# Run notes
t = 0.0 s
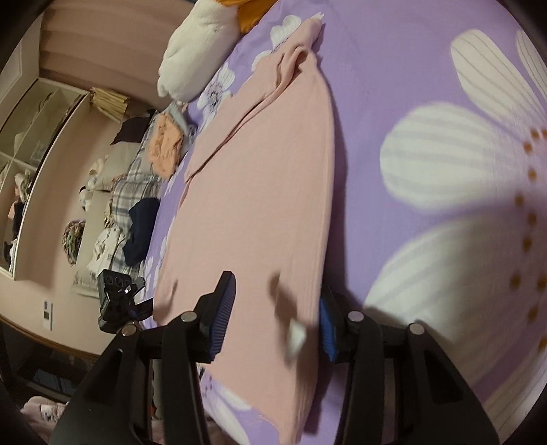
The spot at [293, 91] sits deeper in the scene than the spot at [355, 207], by 8.5 cm.
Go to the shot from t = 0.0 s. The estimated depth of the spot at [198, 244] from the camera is 26.6 cm.
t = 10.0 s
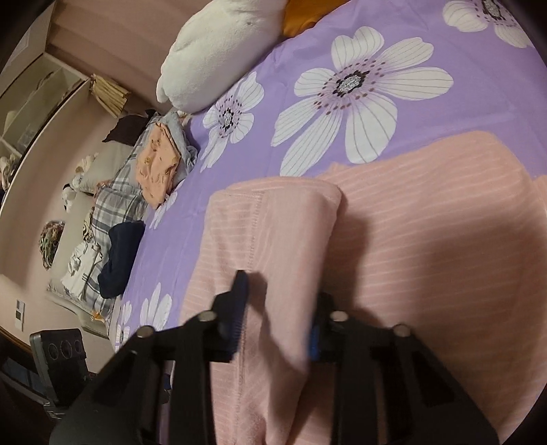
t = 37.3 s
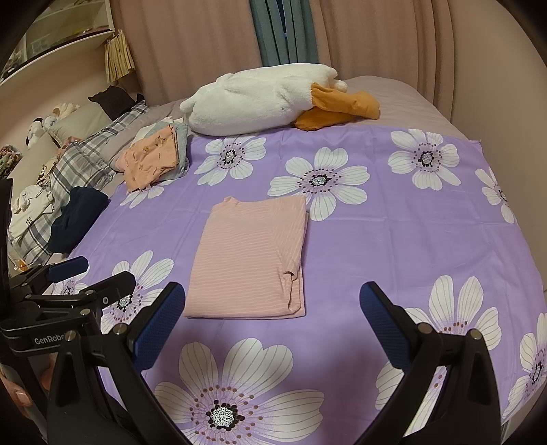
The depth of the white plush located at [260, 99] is 51.2 cm.
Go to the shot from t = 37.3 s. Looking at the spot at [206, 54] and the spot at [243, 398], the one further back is the spot at [206, 54].
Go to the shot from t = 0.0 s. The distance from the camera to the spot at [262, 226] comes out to 16.5 cm.
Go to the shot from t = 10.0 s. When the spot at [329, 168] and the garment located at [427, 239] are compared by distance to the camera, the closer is the garment located at [427, 239].
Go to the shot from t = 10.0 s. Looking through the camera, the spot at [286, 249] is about 10.6 cm away.
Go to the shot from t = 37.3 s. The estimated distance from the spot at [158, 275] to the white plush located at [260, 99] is 51.0 cm.
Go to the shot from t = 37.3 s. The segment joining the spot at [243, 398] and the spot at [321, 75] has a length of 74.6 cm.
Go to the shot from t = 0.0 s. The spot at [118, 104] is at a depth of 116.9 cm.
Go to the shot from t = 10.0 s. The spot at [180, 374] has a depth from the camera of 4.8 cm.
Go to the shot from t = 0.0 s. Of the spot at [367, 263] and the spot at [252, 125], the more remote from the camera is the spot at [252, 125].
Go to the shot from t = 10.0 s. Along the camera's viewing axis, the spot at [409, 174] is 10.2 cm out.
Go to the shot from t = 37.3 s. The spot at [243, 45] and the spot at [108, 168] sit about 108.4 cm from each other.
